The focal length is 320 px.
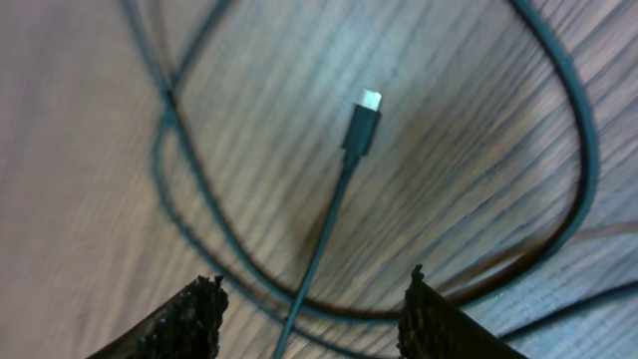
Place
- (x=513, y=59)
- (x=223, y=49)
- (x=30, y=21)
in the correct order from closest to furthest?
(x=513, y=59) → (x=223, y=49) → (x=30, y=21)

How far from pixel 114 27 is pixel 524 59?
19.2 centimetres

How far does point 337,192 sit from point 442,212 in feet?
0.157

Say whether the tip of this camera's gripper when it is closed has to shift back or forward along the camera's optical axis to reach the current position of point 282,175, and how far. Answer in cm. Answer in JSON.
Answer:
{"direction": "forward", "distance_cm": 6.4}

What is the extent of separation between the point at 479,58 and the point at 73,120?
21.3cm

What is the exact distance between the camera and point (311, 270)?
0.164 metres

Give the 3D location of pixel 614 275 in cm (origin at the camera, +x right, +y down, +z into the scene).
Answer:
(12.4, 4.1, 13.3)

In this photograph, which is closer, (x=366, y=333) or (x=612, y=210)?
(x=612, y=210)

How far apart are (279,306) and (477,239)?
10.6 centimetres

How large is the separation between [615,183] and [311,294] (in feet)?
0.461

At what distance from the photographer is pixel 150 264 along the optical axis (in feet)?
0.630

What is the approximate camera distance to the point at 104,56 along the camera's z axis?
170 millimetres

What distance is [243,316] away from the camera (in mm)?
183

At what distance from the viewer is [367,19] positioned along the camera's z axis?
0.443ft

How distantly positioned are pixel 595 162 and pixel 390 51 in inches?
3.61

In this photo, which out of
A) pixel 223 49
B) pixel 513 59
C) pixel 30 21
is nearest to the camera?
pixel 513 59

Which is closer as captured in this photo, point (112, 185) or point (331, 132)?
point (331, 132)

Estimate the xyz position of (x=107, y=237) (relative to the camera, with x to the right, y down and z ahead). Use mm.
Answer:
(-128, 37, 196)

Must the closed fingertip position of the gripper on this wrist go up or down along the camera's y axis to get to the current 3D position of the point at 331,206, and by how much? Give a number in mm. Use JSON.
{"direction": "up", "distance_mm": 21}

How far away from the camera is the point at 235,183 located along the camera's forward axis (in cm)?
16.6

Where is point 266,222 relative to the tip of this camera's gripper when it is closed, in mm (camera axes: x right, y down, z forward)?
(-25, -12, 72)

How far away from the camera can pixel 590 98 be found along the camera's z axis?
0.122 meters

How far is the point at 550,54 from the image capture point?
12.1 centimetres

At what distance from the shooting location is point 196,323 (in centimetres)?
7.5

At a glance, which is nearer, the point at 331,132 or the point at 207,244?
the point at 331,132

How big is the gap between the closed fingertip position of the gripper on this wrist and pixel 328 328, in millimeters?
89

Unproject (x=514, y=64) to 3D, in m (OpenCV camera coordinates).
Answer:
(0.078, -0.045, 0.126)
